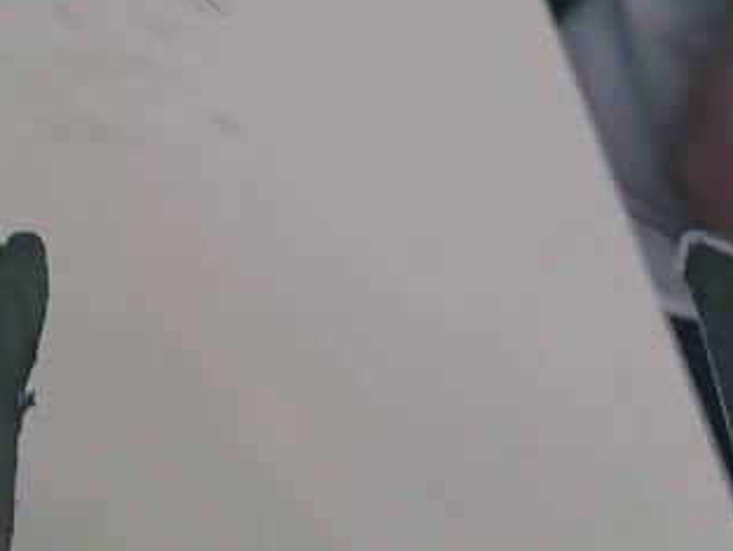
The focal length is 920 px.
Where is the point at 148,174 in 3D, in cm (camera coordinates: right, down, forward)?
(-5.2, -2.4, 21.7)

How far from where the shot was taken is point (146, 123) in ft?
0.756

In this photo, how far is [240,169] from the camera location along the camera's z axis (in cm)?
23.4

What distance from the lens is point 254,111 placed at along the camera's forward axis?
10.00 inches

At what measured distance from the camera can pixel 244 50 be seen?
273 millimetres

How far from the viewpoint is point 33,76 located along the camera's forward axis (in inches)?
8.81

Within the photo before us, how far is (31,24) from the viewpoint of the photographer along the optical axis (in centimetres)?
23.8

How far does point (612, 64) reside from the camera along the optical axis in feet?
2.191

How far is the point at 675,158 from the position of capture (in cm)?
58.6

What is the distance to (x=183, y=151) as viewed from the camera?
22.9cm
